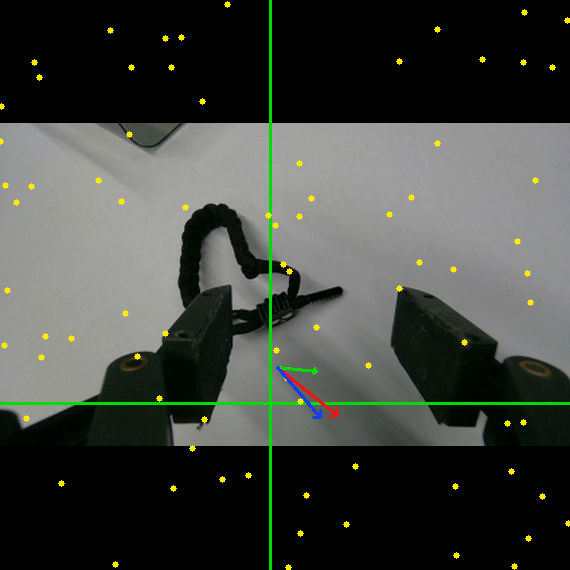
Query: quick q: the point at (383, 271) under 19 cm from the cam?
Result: yes
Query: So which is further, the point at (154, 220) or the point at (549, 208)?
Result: the point at (154, 220)
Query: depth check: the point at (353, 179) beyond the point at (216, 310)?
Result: yes
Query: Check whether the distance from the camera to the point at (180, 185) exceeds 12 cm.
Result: yes
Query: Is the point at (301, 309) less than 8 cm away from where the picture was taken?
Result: no
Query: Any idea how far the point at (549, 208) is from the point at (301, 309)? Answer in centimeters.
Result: 12.3 cm
